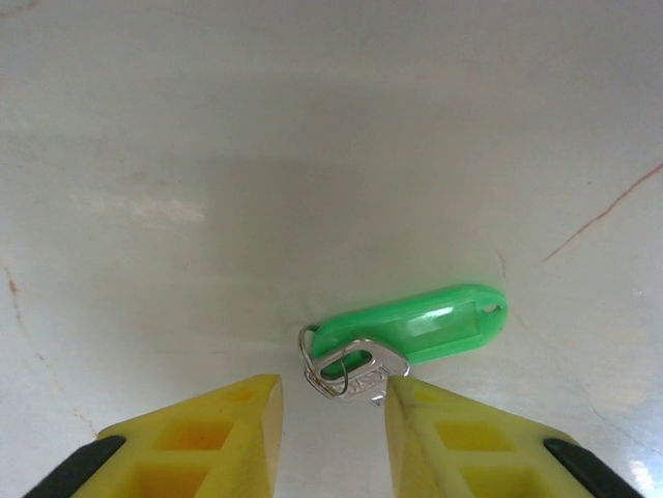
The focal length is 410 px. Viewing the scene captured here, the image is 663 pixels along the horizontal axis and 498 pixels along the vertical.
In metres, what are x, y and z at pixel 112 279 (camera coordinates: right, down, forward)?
(-0.050, 0.007, 0.093)

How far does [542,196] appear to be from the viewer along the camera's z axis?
8.3cm

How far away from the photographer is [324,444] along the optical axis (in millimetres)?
129

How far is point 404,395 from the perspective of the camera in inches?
3.09

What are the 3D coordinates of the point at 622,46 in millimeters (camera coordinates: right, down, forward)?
(49, -34, 68)

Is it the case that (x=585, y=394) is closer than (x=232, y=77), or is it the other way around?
(x=232, y=77)

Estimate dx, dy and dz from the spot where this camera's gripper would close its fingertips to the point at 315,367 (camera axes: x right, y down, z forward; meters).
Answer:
(-0.005, -0.003, 0.012)

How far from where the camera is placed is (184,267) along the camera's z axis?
0.091 meters

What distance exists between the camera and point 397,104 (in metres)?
0.072

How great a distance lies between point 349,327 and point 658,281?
74mm

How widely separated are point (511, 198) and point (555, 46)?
0.028m

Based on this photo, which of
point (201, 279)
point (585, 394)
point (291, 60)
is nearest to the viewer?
point (291, 60)

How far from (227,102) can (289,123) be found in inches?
0.45

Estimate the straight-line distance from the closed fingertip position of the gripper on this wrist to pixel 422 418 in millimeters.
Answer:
28

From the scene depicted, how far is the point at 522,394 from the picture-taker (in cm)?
11.7

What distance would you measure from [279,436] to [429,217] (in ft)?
0.192

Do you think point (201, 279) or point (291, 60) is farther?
point (201, 279)

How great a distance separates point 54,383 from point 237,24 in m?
0.106

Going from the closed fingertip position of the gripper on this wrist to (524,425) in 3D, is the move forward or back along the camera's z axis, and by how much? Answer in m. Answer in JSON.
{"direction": "back", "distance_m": 0.026}

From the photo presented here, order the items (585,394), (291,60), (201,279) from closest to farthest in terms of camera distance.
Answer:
(291,60), (201,279), (585,394)

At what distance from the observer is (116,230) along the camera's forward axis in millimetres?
86

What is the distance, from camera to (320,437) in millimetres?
127

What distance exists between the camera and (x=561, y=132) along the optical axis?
0.076m

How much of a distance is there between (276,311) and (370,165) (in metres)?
0.043

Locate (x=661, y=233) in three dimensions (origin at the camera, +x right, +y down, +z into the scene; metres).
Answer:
(0.073, -0.003, 0.088)

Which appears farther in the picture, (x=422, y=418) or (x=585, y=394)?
(x=585, y=394)

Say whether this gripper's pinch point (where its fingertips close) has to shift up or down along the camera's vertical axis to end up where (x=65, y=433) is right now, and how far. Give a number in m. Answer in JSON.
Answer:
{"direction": "down", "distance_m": 0.023}
